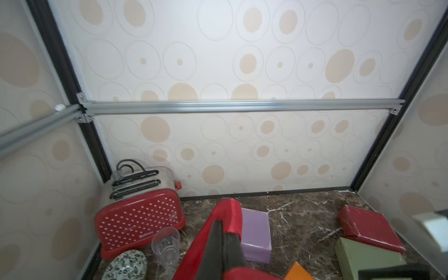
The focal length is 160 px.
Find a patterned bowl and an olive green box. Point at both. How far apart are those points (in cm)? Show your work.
Patterned bowl: at (126, 267), depth ≈ 48.1 cm
Olive green box: at (360, 256), depth ≈ 48.9 cm
Gap across the image ≈ 72.6 cm
Depth gap = 48.9 - 48.1 = 0.8 cm
Distance = √(gap across the image² + depth gap²) = √(72.6² + 0.8²) = 72.6 cm
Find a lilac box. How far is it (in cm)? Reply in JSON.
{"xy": [255, 235], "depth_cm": 51.9}
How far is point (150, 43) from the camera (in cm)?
46.8
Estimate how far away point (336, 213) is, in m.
0.69
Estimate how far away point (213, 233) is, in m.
0.08
